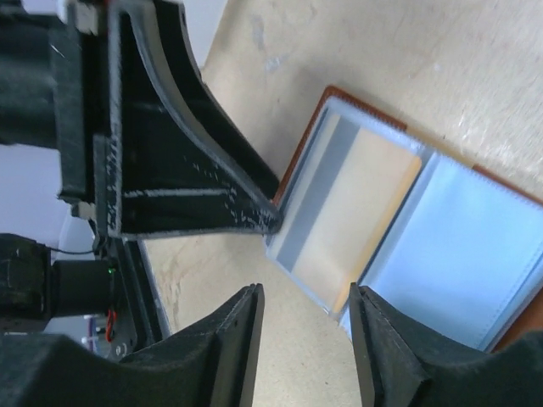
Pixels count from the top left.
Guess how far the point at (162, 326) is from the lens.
roughly 369 mm
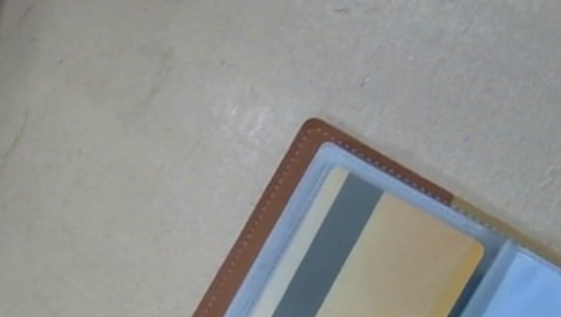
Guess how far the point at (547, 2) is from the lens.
roughly 229 mm
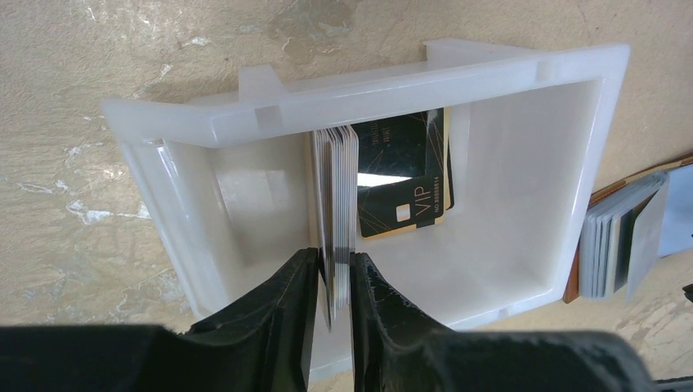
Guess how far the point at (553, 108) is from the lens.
roughly 143 mm
